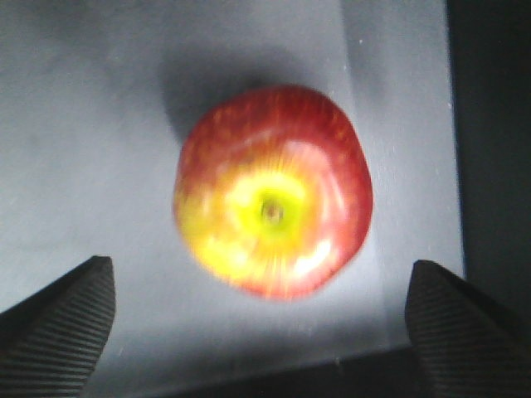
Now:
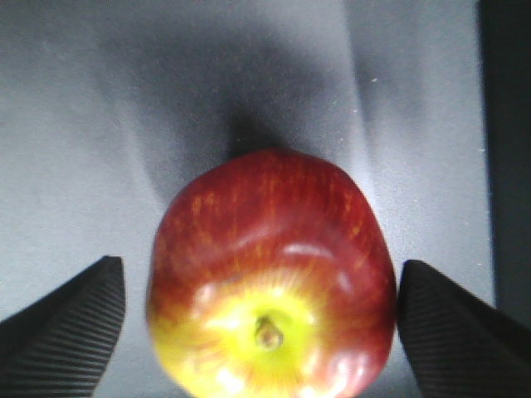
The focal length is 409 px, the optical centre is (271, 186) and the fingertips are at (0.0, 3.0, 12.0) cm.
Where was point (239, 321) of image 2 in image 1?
[250, 199]
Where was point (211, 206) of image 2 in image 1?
[229, 114]
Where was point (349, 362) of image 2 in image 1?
[333, 235]
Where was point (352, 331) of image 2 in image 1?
[336, 210]
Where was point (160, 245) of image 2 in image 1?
[189, 145]
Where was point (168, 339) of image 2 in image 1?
[195, 214]
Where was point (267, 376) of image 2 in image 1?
[270, 243]
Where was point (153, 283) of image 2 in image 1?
[183, 175]
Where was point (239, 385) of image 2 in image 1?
[249, 250]
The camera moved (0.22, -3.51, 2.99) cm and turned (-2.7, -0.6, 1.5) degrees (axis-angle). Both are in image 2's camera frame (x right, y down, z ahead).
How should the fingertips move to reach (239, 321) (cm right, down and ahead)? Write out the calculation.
In image 1: (250, 199)
Lens distortion: small
Corrected for the turn = (250, 199) rotated by (2.7, 0.6, -1.5) degrees = (254, 180)
Disparity in y = 180 - 321 = -141 px
Pixels from centre = 180 - 186 = -6 px
Depth = (focal length * move down - pixels from centre * move ahead) / disparity = (409 * (-3.51) - (-6) * 2.99) / (-141) = (-1435.59 - (-17.94)) / (-141) = -1417.65 / (-141) = 10.1 cm
Right of the camera = (x - centre x) * depth / focal length = (239 - 271) * 10.1 / 409 = -0.8 cm
Down from the camera = (y - centre y) * depth / focal length = (321 - 186) * 10.1 / 409 = 3.3 cm
From the fingertips = (right, down, depth) - fingertips = (-0.8, 3.3, 10.1) - (0.0, 3.0, 12.0) = (-0.8, 0.3, -1.9) cm
Between the fingers? yes
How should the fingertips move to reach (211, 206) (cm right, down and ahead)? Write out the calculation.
In image 1: (229, 114)
Lens distortion: small
Corrected for the turn = (229, 114) rotated by (2.7, 0.6, -1.5) degrees = (231, 95)
Disparity in y = 95 - 206 = -111 px
Pixels from centre = 95 - 186 = -91 px
Depth = (focal length * move down - pixels from centre * move ahead) / disparity = (409 * (-3.51) - (-91) * 2.99) / (-111) = (-1435.59 - (-272.09)) / (-111) = -1163.5 / (-111) = 10.5 cm
Right of the camera = (x - centre x) * depth / focal length = (211 - 271) * 10.5 / 409 = -1.5 cm
Down from the camera = (y - centre y) * depth / focal length = (206 - 186) * 10.5 / 409 = 0.5 cm
From the fingertips = (right, down, depth) - fingertips = (-1.5, 0.5, 10.5) - (0.0, 3.0, 12.0) = (-1.5, -2.5, -1.5) cm
Between the fingers? no
